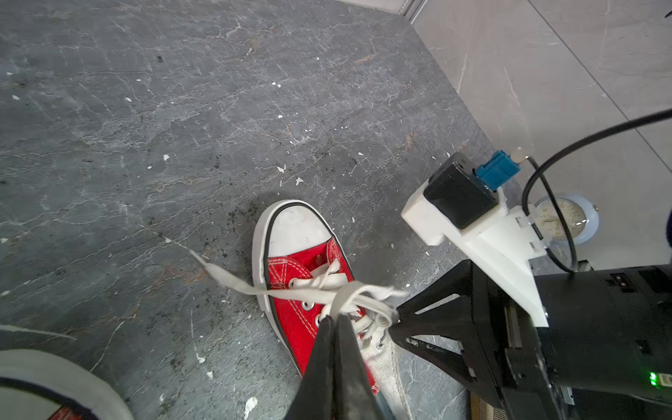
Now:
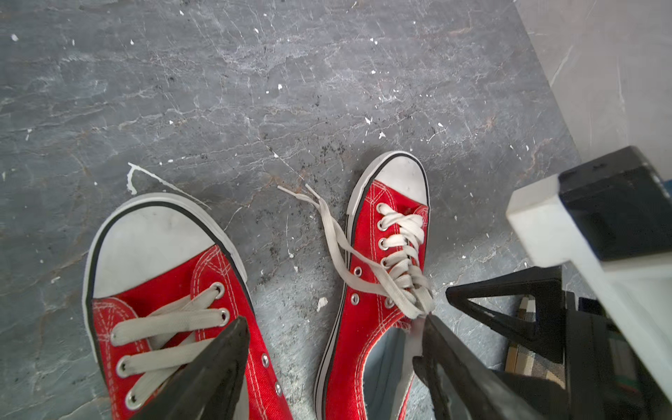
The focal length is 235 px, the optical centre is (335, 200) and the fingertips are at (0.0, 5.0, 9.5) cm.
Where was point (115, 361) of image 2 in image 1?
out of view
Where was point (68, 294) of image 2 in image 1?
out of view
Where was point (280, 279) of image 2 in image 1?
[189, 398]
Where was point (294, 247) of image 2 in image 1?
[205, 347]
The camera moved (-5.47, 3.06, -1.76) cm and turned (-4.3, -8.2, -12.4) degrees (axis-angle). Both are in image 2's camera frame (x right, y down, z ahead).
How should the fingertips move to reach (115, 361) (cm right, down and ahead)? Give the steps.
In image 1: out of view, so can't triangulate
Depth ≈ 12.7 cm
Right of the camera ≈ -11.9 cm
Down from the camera ≈ 8.1 cm
Offset = (right, down, depth) − fingertips = (-11.9, 8.1, 12.7) − (0.0, 5.0, 9.5) = (-11.9, 3.1, 3.2) cm
If I closed now, would that point be between the fingertips? no
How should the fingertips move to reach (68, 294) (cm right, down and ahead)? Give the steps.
In image 1: out of view, so can't triangulate
Depth ≈ 15.7 cm
Right of the camera ≈ -17.9 cm
Down from the camera ≈ 5.9 cm
Offset = (right, down, depth) − fingertips = (-17.9, 5.9, 15.7) − (0.0, 5.0, 9.5) = (-17.9, 0.9, 6.2) cm
If I closed now, would that point be between the fingertips? no
